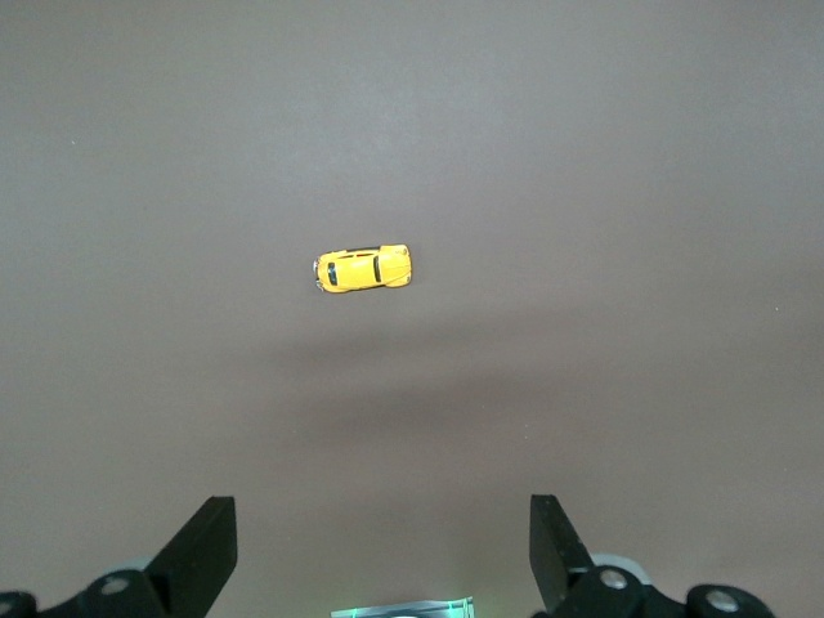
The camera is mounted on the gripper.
how far to strafe and how far to raise or lower to aim at the yellow beetle car @ (370, 267)
In centimetres, please. Round it. Number only. Use signs: + is left and up.
Answer:
(4, 8)
Forward distance along the gripper's pointing direction, fingertips to the yellow beetle car @ (370, 267) in centimetres? Round it. Number only.
Answer:
40
